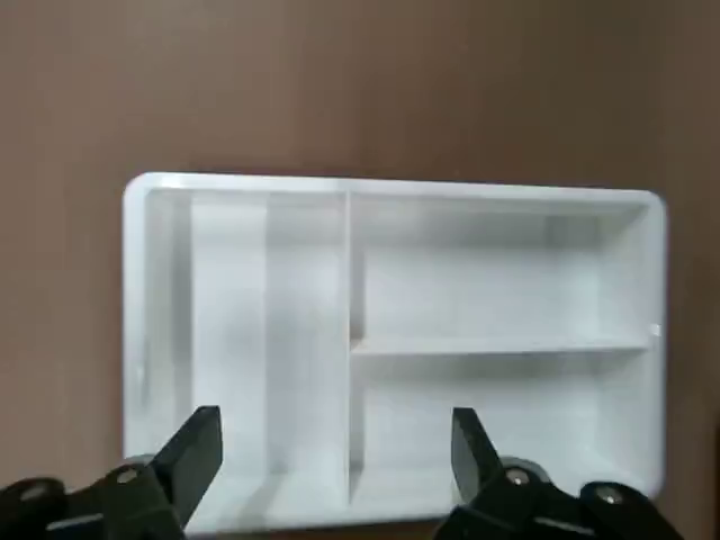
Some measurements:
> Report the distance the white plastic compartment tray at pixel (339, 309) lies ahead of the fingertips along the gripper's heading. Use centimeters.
6.2
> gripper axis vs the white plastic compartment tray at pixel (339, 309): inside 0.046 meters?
Yep.
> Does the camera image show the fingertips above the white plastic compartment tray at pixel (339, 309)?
Nope.
